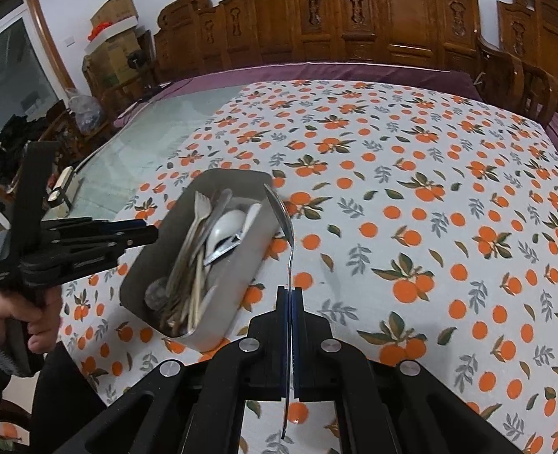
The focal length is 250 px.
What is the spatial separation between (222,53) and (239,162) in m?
1.342

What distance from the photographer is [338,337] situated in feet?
0.690

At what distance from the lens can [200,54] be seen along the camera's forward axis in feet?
4.410

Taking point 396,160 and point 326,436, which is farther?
point 396,160

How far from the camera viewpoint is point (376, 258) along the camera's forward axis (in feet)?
0.823

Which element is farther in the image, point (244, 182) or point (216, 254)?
point (244, 182)

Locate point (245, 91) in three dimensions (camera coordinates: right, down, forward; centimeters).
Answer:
(-10.1, -39.0, 65.0)

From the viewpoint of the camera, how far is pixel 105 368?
0.756 ft

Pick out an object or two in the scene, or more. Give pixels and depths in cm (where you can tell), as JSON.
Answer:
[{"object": "fork", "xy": [199, 219], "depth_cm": 31.2}, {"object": "steel spoon", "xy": [280, 209]}, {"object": "orange-print tabletop", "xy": [434, 203], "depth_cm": 27.5}, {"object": "carved chairs", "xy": [372, 18]}]

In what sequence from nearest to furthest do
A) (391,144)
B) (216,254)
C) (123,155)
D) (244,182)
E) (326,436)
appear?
(326,436) → (216,254) → (244,182) → (391,144) → (123,155)

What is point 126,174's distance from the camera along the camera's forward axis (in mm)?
532

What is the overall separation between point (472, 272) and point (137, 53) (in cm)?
207.5

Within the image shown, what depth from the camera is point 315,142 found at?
403 millimetres

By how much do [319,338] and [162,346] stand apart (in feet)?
0.762

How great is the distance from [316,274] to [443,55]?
118.7cm

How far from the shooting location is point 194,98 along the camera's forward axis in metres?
0.748

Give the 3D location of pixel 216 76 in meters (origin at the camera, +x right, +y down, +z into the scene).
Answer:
(-0.378, -0.893, 1.275)

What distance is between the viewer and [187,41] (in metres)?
1.310
